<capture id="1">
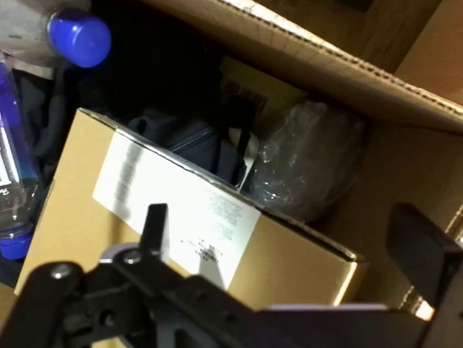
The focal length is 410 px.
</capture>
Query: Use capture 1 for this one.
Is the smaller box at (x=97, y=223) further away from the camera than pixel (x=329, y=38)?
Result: no
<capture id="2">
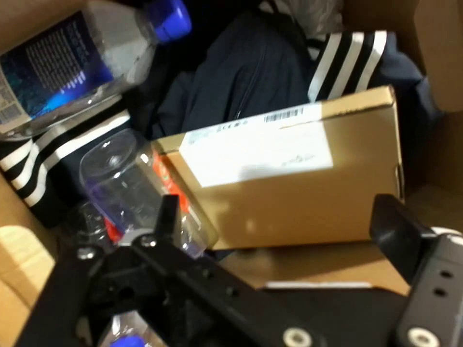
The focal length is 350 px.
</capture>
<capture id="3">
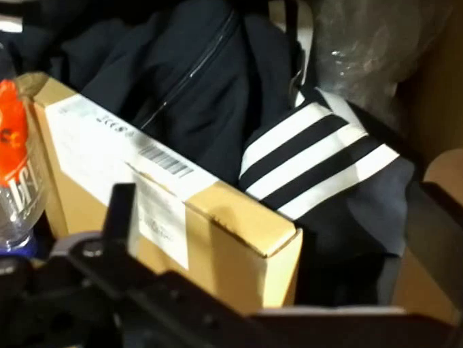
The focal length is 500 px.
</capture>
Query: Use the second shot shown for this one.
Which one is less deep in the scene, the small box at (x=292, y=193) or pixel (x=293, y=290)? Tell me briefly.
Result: Pixel (x=293, y=290), it seems.
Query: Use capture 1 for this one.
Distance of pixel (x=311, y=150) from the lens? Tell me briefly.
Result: I'd estimate 0.309m.
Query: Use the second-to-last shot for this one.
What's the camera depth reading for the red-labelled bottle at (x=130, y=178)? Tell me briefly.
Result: The camera is 0.284m from the red-labelled bottle at (x=130, y=178).
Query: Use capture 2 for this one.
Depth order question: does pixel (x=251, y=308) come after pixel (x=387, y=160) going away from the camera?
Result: no
